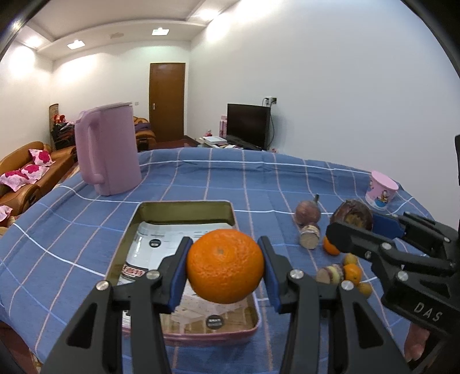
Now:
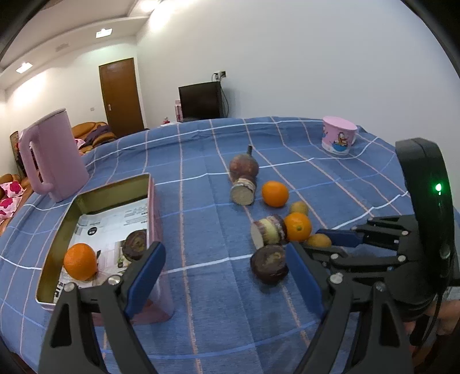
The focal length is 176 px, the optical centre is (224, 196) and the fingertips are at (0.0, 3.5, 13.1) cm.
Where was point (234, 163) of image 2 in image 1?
[303, 208]
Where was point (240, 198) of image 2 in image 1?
[307, 243]
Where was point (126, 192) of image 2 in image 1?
[199, 212]
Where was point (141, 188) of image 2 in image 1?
[217, 212]
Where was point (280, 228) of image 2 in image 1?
[342, 275]
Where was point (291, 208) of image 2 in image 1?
[345, 258]
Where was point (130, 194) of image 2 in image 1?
[203, 216]
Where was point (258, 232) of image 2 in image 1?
[327, 276]
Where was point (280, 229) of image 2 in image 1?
[342, 276]
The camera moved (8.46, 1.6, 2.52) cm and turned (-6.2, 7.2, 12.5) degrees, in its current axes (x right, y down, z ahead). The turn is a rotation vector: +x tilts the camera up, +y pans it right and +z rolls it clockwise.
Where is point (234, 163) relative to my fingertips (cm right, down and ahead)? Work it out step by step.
Same point in image 1: (303, 208)
Lens distortion: too large to triangulate
Estimated depth ≈ 28.2 cm
Right of the camera ≈ 1.5 cm
Down from the camera ≈ -5.4 cm
From the fingertips = (right, down, depth) − fingertips = (1.5, -5.4, 28.2) − (0.0, 3.5, 13.1) = (1.5, -8.9, 15.1) cm
If I closed now, would that point be between the fingertips? no
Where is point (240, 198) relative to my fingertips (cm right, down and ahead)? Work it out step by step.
Same point in image 1: (307, 243)
Lens distortion: too large to triangulate
Estimated depth ≈ 24.2 cm
Right of the camera = (x − centre x) × depth / focal length = (240 − 224) × 24.2 / 176 = 2.2 cm
Down from the camera = (y − centre y) × depth / focal length = (198 − 196) × 24.2 / 176 = 0.3 cm
From the fingertips = (right, down, depth) − fingertips = (2.2, 0.3, 24.2) − (0.0, 3.5, 13.1) = (2.2, -3.2, 11.1) cm
If I closed now, would that point be between the fingertips? no
